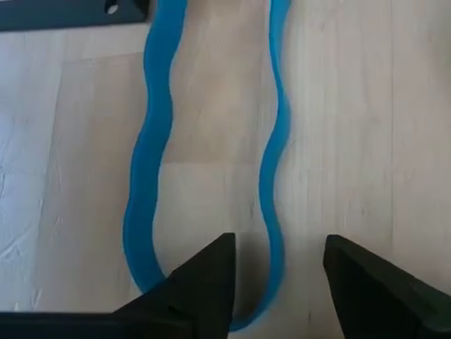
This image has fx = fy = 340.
How far to the left or right of where the gripper is pointing is the blue strap seen at (164,36)? [mm] Format: JSON Count left as positive.

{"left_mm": 39}

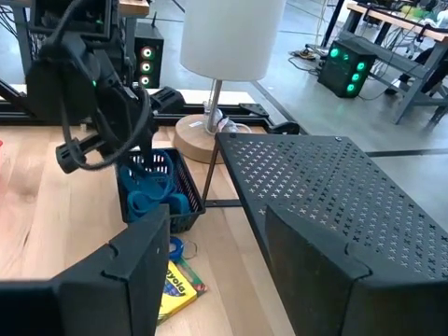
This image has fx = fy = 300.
How far to the left or right of where the gripper is pointing is the black basket seen at (182,220)? [mm] Format: JSON Use signs: + is left.

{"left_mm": 26}

